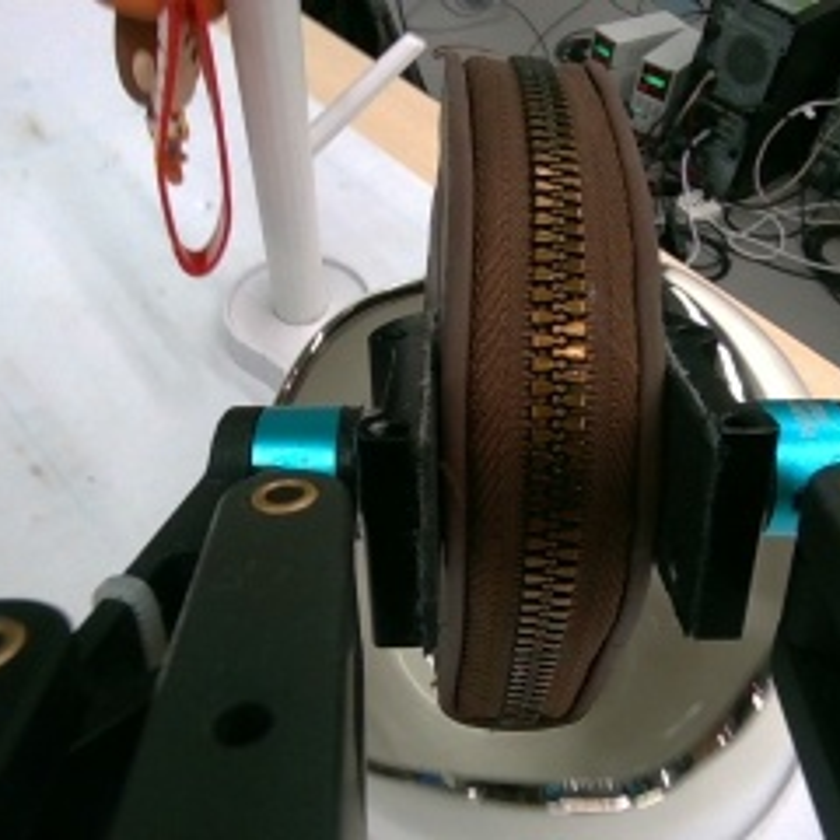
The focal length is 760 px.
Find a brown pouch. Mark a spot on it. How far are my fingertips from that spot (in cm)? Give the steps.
Where the fingertips would meet: pixel (535, 463), depth ≈ 11.2 cm
Brown pouch: pixel (540, 351), depth ≈ 9.3 cm
Ahead = object depth − fingertip depth = 9.3 − 11.2 = -1.9 cm
Right of the fingertips ≈ -0.1 cm
Down from the fingertips ≈ -1.5 cm
Straight-line distance = √(ahead² + right² + down²) = √((-1.9)² + (-0.1)² + (-1.5)²) = 2.4 cm
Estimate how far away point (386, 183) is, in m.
0.37
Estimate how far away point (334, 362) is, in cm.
18.2
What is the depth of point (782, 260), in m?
1.37
